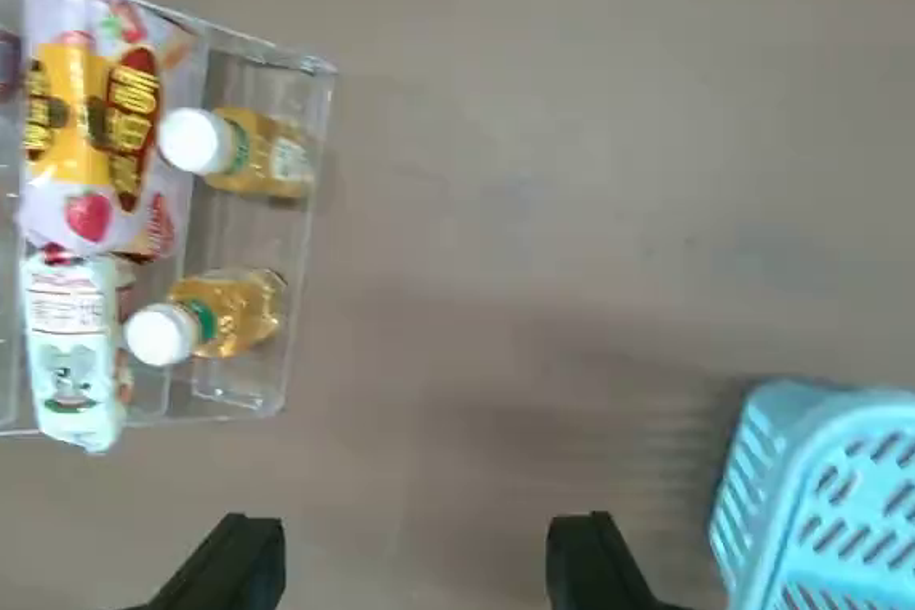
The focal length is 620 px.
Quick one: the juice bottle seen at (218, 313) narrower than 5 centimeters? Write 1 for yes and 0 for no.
0
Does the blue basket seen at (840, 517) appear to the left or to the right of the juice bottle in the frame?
right
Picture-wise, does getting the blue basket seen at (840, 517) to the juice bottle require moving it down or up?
up
